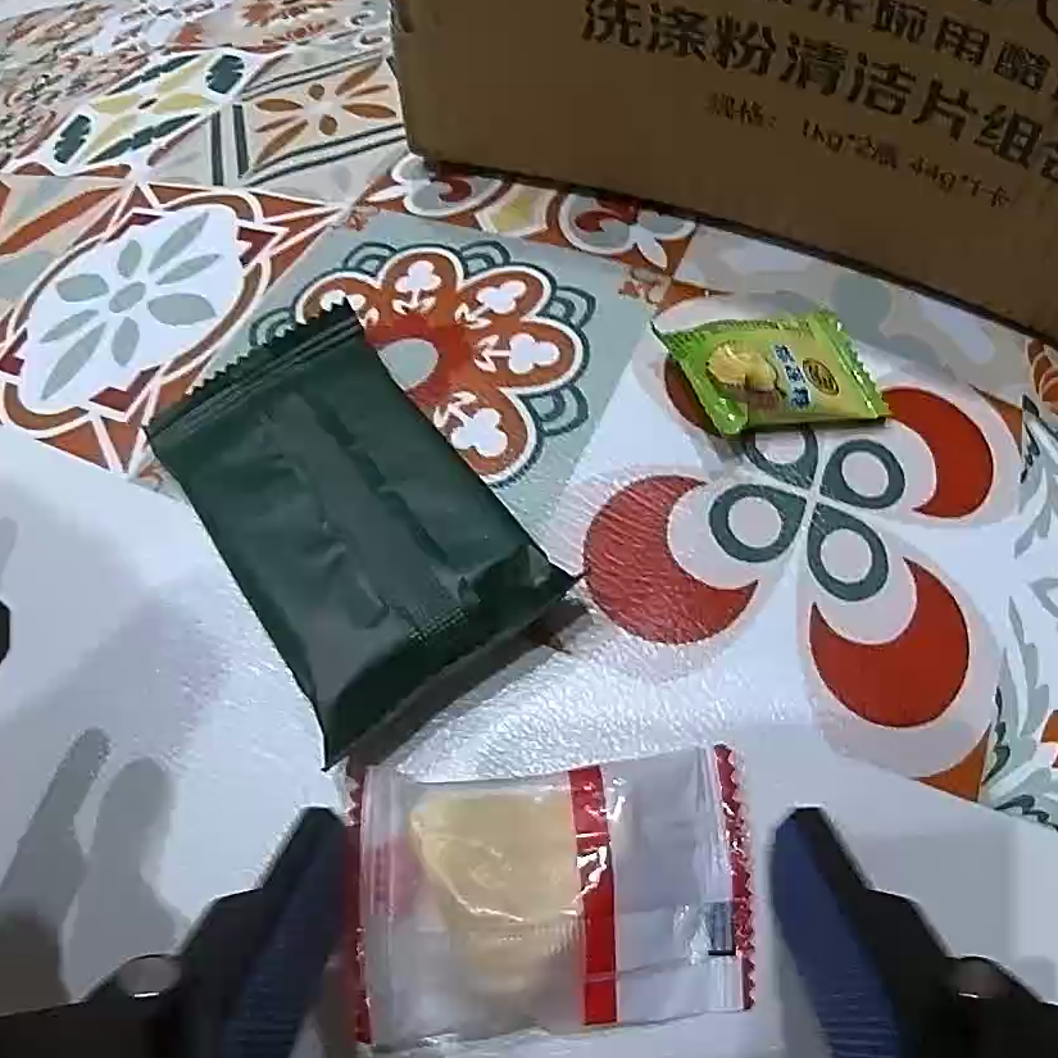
[INFO] the dark green packet seen at (359, 546) physical width (centimeters): 4.8
[INFO] nearer the camera, the yellow snack packet seen at (552, 912) or the dark green packet seen at (359, 546): yellow snack packet
[INFO] distance camera to the small light green packet seen at (776, 373) (centimeters): 15.0
[INFO] measured depth of the cardboard box (centimeters): 11.5
